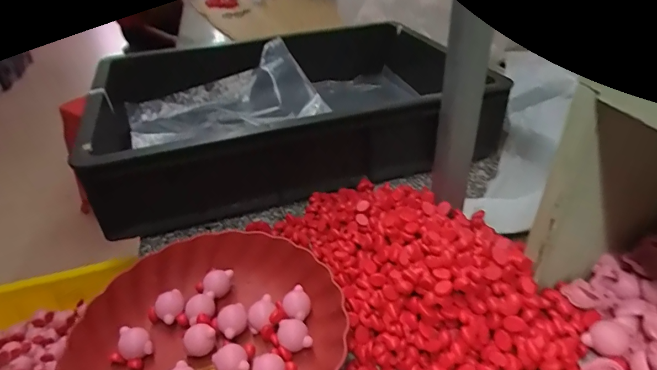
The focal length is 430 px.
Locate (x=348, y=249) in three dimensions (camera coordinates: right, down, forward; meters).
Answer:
(0.023, 0.073, 0.482)

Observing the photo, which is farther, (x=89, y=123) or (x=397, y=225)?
(x=89, y=123)

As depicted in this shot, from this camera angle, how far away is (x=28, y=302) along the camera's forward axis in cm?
74.1

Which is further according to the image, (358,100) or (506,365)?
(358,100)

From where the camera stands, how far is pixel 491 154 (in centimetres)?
68.7

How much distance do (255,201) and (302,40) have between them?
1.460ft

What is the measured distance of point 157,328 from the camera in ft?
1.449

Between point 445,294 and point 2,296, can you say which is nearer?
point 445,294

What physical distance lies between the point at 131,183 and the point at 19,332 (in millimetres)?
443

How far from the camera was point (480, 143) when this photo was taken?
67.7cm

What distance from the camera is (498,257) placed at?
0.403 meters

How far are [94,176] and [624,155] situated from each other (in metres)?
0.548

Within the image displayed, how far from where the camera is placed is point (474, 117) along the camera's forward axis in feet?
1.454

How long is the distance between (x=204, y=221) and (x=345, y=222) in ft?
0.630

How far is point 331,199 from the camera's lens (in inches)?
23.21

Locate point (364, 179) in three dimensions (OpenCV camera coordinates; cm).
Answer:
(5.1, -0.8, 60.5)

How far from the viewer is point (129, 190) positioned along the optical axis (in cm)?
50.6

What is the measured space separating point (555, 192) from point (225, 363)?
0.322 meters

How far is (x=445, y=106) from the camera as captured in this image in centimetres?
44.7

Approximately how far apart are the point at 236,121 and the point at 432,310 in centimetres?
58.2

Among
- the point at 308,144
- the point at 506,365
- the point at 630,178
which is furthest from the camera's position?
the point at 308,144

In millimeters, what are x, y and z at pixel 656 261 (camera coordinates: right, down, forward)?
(293, 68, 382)

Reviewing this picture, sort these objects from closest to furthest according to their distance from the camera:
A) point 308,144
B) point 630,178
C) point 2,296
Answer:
point 630,178 → point 308,144 → point 2,296
